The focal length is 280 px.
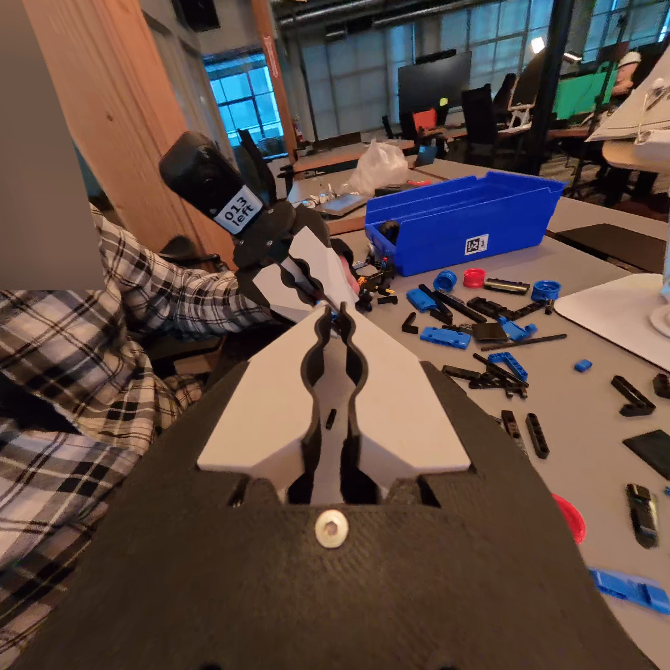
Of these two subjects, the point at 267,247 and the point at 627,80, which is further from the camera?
the point at 627,80

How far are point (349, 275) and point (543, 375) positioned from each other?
0.223 m

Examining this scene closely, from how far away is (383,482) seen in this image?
0.072 metres

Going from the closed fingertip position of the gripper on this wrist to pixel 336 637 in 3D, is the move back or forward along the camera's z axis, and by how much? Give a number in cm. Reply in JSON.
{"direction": "back", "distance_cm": 11.4}

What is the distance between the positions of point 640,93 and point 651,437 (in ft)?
1.211

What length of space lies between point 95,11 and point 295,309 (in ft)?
2.245

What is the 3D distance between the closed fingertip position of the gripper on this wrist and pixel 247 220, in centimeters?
16.4

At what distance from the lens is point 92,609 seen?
4.3 cm

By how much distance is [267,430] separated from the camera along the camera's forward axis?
7.1cm

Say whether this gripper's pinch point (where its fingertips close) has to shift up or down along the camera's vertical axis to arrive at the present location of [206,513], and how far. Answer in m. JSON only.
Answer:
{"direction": "down", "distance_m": 0.050}

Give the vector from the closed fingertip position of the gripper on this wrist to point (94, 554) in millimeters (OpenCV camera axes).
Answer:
(-43, 53, -103)

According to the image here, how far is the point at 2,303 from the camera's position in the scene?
22.1 centimetres

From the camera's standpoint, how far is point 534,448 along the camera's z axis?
0.231 meters

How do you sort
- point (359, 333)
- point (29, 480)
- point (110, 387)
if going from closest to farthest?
point (359, 333) → point (29, 480) → point (110, 387)

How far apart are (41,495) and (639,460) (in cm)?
44.6

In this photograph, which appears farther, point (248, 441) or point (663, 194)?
point (663, 194)

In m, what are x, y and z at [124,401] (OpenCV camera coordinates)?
(-0.221, 0.069, 0.294)

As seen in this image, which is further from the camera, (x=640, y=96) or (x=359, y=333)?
(x=640, y=96)

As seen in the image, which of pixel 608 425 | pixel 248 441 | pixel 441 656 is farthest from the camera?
pixel 608 425

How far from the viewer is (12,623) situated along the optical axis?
21.2 centimetres

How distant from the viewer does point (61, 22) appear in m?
0.465

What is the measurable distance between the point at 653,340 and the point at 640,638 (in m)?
0.273

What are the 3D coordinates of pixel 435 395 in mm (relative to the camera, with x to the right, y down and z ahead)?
(29, 18, 82)

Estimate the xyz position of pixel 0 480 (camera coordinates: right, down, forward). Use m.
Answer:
(-0.230, 0.100, 0.193)

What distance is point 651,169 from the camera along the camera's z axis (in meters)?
0.276

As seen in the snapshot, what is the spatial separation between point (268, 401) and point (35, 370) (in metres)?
0.272

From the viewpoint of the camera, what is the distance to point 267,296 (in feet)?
0.712
